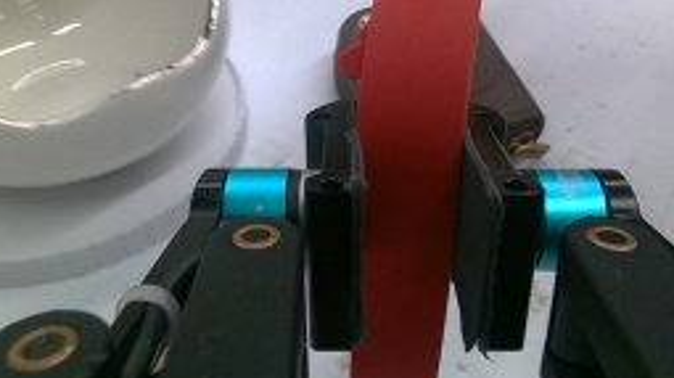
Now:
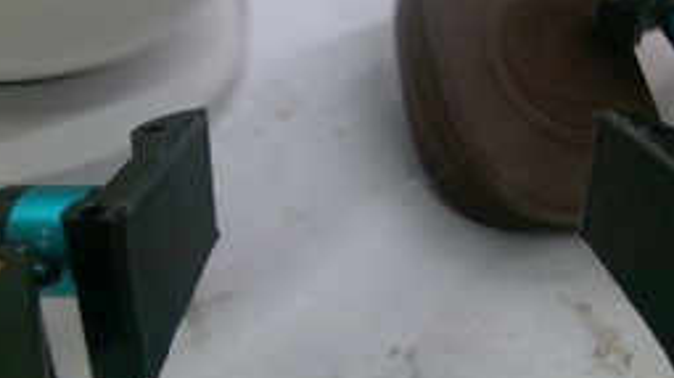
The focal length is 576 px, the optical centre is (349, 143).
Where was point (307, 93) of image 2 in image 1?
[298, 143]
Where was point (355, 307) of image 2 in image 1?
hidden
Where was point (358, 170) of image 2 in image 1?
hidden
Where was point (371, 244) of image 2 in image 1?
hidden
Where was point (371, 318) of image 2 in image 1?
hidden
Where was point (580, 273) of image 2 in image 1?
hidden
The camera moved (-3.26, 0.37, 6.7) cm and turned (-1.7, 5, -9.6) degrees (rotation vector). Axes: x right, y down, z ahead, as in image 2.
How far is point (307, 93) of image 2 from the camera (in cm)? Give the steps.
Same point in image 1: (298, 143)
Lens distortion: small
Without the rotation = (298, 143) rotated by (1.7, -5, 9.6) degrees = (249, 113)
Parallax in x = 249 - 307 = -58 px
Pixels from centre = 249 - 349 = -100 px
Depth = (focal length × move right - pixels from centre × move ahead) / parallax = (576 × (-3.26) - (-100) × 6.7) / (-58) = (-1877.76 - (-670)) / (-58) = -1207.76 / (-58) = 20.8 cm
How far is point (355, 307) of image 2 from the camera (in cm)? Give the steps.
Same point in image 1: hidden, so can't triangulate
Depth ≈ 15.3 cm
